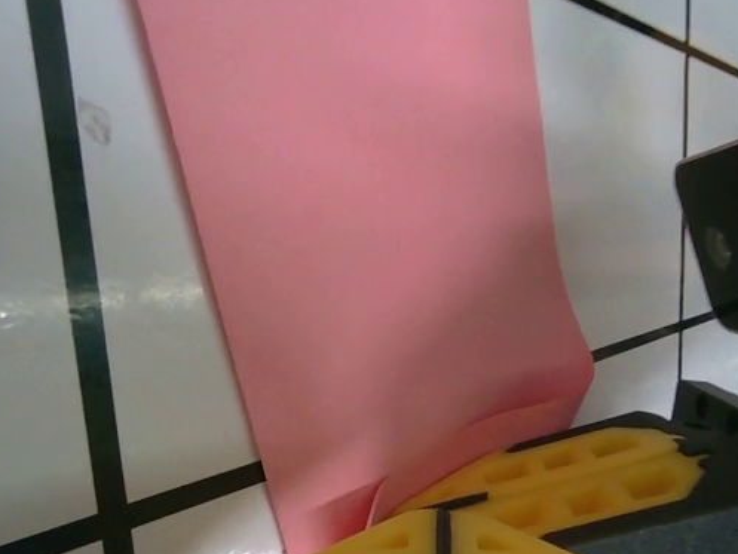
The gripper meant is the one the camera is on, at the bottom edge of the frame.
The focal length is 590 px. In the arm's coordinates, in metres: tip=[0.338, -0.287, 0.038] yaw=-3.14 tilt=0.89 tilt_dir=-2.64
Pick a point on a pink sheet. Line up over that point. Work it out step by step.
Pink sheet: at (354, 109)
Where the gripper would land: (335, 496)
Offset right in the picture ≈ 0.003 m
Offset up in the picture ≈ 0.073 m
Picture right, in the arm's axes = (cos(yaw), sin(yaw)) = (cos(-3.14), sin(-3.14)) = (-1.000, -0.002)
Picture up, in the arm's axes = (-sin(yaw), cos(yaw)) = (0.002, -1.000)
Move = offset right × picture right + offset up × picture up = 0.003 × (-1.000, -0.002) + 0.073 × (0.002, -1.000) = (-0.003, -0.073) m
Target = tip + move = (0.338, -0.287) + (-0.003, -0.073) = (0.335, -0.360) m
Length of the move = √((-0.003)² + (-0.073)²) = 0.073 m
Already lined up (within 0.02 m)? 0.073 ≥ 0.02, so no
